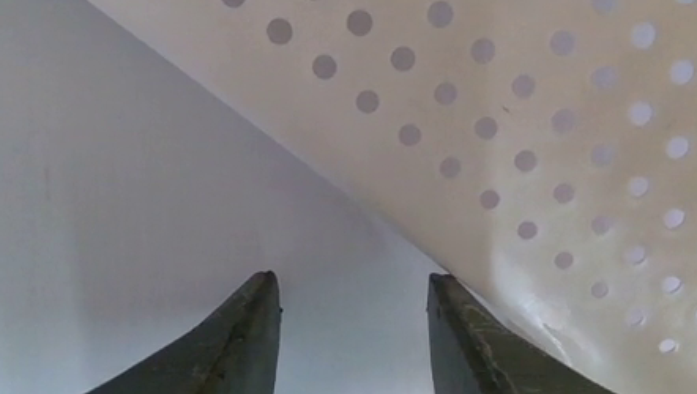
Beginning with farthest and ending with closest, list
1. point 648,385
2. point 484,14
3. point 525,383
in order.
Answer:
1. point 648,385
2. point 484,14
3. point 525,383

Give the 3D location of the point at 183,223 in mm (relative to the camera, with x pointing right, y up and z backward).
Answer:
(-36, -6, -148)

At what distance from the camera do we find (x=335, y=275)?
0.157 metres

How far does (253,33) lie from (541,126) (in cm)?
6.1

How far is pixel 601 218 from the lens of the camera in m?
0.144

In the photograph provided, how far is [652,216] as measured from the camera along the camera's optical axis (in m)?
0.144

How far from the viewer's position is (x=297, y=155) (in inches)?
5.98

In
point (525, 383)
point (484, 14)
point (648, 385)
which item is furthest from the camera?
point (648, 385)

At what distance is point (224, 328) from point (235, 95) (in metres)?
0.055

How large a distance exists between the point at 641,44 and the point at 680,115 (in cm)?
1.7

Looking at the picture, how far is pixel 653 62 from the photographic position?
0.439 feet

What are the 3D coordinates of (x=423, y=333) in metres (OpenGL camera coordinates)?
(0.018, -0.033, -0.163)

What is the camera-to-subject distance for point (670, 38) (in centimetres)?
13.2

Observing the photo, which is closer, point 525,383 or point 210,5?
point 525,383

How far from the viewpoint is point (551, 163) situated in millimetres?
140

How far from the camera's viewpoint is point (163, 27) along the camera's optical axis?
0.138 m

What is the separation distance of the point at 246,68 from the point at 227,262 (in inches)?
1.69

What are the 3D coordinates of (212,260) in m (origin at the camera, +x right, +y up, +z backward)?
(-0.030, -0.014, -0.149)

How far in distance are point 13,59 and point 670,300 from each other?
0.492 ft

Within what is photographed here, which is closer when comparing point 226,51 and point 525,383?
point 525,383

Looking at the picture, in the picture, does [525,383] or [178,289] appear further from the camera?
[178,289]

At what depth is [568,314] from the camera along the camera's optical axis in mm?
150

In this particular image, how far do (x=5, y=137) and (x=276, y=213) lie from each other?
0.058 metres
